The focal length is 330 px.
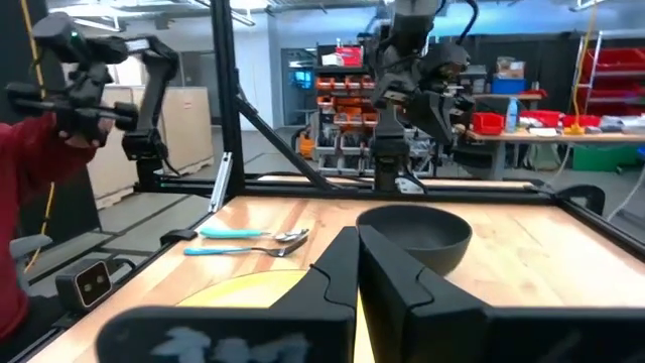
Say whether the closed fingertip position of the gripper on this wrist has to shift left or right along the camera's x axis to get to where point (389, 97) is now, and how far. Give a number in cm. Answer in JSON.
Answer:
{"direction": "right", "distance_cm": 8.4}

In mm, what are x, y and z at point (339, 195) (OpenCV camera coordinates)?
(34, 28, 762)

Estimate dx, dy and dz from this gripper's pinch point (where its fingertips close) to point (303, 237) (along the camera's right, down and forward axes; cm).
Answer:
(-4.6, 7.4, 44.7)

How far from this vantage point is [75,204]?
245.1 centimetres

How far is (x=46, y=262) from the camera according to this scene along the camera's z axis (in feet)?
7.099

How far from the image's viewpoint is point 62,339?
343mm

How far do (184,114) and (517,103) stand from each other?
3.445 meters

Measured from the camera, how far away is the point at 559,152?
3568 millimetres

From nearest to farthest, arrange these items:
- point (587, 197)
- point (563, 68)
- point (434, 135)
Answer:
1. point (434, 135)
2. point (587, 197)
3. point (563, 68)

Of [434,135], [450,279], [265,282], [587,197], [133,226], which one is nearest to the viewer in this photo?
[265,282]

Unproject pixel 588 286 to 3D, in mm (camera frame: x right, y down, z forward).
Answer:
(342, 134, 417)

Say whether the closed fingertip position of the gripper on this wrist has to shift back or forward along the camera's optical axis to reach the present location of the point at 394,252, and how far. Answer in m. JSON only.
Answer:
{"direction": "back", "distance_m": 0.028}

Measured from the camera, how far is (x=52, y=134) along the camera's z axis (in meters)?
0.501

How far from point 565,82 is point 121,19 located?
5.871m

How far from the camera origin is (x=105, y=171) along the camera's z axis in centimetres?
297.0

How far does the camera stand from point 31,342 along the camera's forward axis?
0.341m

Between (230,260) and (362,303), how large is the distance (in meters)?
0.441

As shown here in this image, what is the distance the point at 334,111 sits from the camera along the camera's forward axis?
259.9 centimetres

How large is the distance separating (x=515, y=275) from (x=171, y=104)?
3973mm

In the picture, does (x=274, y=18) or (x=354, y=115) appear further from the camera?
(x=274, y=18)

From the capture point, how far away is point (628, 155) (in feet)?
11.799

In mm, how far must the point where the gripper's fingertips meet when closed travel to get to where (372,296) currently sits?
29

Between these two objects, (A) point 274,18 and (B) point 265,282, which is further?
(A) point 274,18

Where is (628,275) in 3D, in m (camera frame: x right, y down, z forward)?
(0.414, 0.126, 0.439)

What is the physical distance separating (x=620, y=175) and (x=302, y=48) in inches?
170.07

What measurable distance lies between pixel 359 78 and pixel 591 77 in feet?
9.566

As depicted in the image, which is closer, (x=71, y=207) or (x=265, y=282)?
(x=265, y=282)
